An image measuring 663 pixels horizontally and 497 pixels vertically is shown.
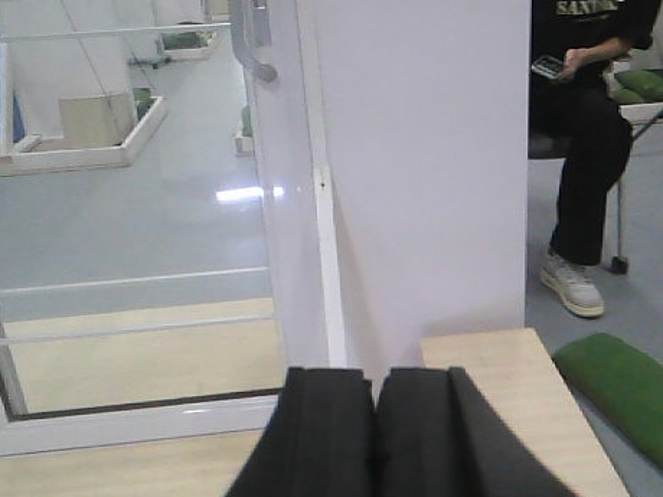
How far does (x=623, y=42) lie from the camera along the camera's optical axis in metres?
1.997

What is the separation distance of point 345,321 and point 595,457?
571mm

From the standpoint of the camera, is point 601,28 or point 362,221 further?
point 601,28

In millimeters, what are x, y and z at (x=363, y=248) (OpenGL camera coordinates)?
(66, 0, -1436)

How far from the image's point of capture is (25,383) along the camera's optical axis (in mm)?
1566

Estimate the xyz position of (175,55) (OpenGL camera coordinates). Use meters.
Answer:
(-0.281, 0.350, -1.303)

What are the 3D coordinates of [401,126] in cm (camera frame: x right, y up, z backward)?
(13.3, 23.4, -134.4)

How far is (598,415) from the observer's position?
5.105ft

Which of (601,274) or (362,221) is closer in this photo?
(362,221)

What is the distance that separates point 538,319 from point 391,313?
2.098 ft

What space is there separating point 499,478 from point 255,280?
140.1 centimetres

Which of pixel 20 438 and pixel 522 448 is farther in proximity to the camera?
pixel 20 438

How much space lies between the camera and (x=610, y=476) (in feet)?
3.541

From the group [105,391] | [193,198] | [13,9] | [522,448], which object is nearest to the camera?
[522,448]

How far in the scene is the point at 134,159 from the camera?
4.531 ft

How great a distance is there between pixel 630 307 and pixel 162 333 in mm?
1265

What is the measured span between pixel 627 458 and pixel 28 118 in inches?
52.67

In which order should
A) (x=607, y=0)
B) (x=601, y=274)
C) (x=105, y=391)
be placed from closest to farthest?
(x=105, y=391) → (x=607, y=0) → (x=601, y=274)

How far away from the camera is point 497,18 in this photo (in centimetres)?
127.3

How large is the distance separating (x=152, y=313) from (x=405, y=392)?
144.6 cm

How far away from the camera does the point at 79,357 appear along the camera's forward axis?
1543mm

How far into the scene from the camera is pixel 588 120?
1.918m

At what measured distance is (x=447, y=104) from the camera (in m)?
1.331
